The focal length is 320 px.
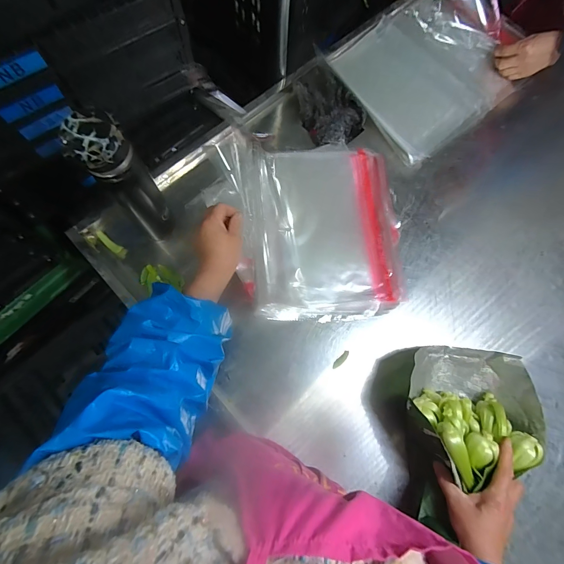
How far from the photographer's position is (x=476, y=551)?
38.9 centimetres

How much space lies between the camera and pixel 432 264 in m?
0.615

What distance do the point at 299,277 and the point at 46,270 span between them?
49.8cm

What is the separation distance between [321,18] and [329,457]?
898mm

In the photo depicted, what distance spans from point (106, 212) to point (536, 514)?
904 mm

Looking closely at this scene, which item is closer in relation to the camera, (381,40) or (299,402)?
(299,402)

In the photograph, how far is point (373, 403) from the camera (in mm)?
545

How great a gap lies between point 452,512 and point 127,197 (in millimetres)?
645

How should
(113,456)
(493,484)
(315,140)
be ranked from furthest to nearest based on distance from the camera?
(315,140), (493,484), (113,456)

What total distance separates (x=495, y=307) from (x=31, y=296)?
915mm

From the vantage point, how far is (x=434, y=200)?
643mm

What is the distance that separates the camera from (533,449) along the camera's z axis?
445 mm

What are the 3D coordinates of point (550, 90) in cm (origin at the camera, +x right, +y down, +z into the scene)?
(58.6, -41.7, 69.1)

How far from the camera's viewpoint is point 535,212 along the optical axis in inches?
25.32

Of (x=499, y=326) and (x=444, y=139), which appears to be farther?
(x=444, y=139)

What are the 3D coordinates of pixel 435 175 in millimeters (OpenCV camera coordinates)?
(317, -219, 656)

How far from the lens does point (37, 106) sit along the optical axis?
17.01 inches

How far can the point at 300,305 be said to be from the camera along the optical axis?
55.9 cm

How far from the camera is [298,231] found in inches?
23.02

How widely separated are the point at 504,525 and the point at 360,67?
838mm

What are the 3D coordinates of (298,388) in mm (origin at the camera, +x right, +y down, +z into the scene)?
(28, 178, 531)

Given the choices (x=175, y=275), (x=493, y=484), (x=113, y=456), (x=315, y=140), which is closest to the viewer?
(x=113, y=456)

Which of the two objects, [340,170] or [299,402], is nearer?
[299,402]
